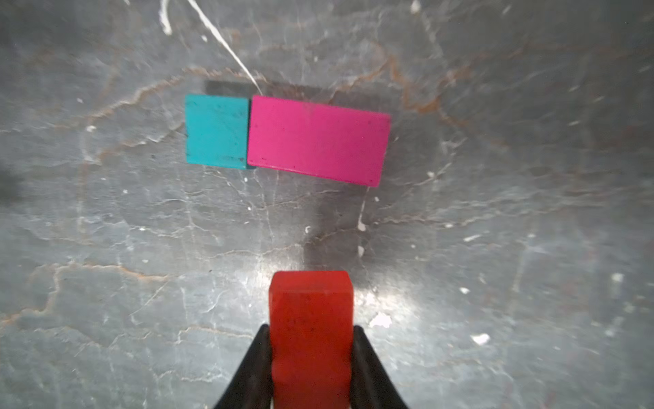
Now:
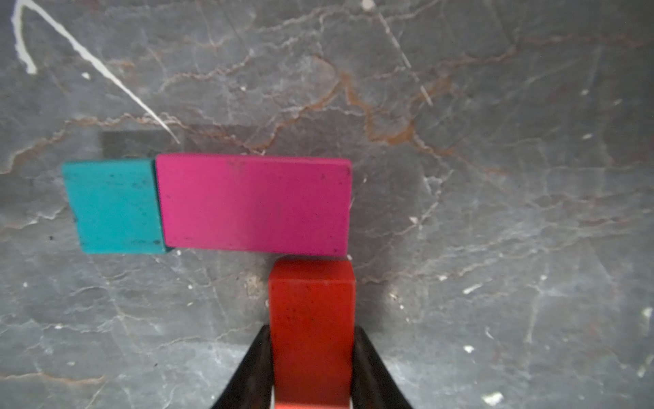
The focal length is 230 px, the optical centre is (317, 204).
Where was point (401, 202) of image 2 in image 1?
[422, 159]
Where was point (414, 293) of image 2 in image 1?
[424, 236]
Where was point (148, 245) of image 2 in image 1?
[234, 161]
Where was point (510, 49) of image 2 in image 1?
[518, 50]
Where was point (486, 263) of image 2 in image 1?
[485, 217]
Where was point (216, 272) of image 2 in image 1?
[271, 199]
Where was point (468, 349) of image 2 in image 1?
[464, 290]
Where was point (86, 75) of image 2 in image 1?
[205, 38]
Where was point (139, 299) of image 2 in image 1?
[209, 213]
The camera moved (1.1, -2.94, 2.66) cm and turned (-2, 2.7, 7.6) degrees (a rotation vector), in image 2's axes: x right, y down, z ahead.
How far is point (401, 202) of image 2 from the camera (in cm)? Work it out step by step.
Same point in image 1: (422, 159)
Lens distortion: small
Without the rotation = (422, 159) rotated by (2, -2.7, -7.6) degrees = (403, 139)
Disparity in y = 139 − 202 = -63 px
Pixels from centre = 139 − 204 = -65 px
Depth = (focal length × move down − pixels from centre × move ahead) / disparity = (230 × (-2.94) − (-65) × 2.66) / (-63) = (-676.2 − (-172.9)) / (-63) = -503.3 / (-63) = 8.0 cm
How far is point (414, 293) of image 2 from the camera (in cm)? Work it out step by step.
Same point in image 1: (424, 236)
Lens distortion: small
Without the rotation = (424, 236) rotated by (2, -2.7, -7.6) degrees = (413, 214)
Disparity in y = 214 − 293 = -79 px
Pixels from centre = 214 − 204 = 10 px
Depth = (focal length × move down − pixels from centre × move ahead) / disparity = (230 × (-2.94) − 10 × 2.66) / (-79) = (-676.2 − 26.6) / (-79) = -702.8 / (-79) = 8.9 cm
